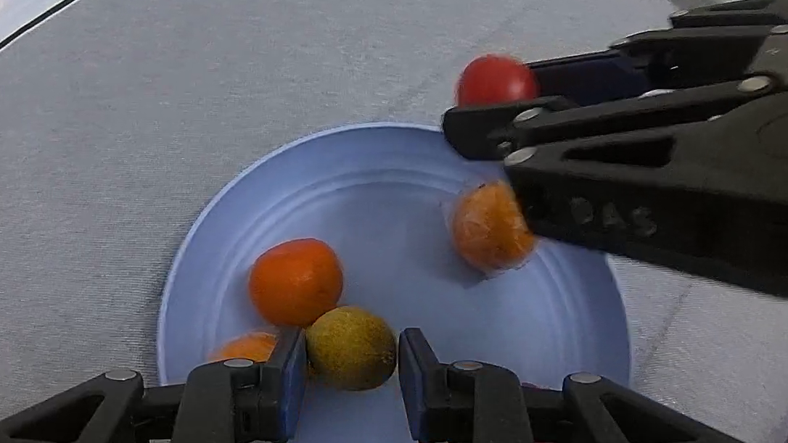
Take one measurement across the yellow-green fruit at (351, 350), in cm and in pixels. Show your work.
True size ≈ 2.4 cm
Edge pixels: (346, 306), (356, 390)
Size in the image = √((356 - 346)² + (390 - 306)²) = 85 px
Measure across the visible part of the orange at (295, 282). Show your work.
True size ≈ 3.8 cm
Edge pixels: (257, 310), (335, 254)
Size in the image = √((335 - 257)² + (310 - 254)²) = 96 px
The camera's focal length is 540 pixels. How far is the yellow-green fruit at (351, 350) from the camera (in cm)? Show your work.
Depth = focal length × true size / size in the image = 540 × 2.4 / 85 = 15.2 cm
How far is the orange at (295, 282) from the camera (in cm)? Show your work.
Depth = focal length × true size / size in the image = 540 × 3.8 / 96 = 21.4 cm
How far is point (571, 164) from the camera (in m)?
0.10
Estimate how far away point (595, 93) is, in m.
0.17
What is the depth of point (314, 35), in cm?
30.6
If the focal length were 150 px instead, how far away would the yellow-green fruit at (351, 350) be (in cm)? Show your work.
Depth = focal length × true size / size in the image = 150 × 2.4 / 85 = 4.2 cm
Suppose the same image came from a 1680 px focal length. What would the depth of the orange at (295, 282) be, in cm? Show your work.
Depth = focal length × true size / size in the image = 1680 × 3.8 / 96 = 66.5 cm
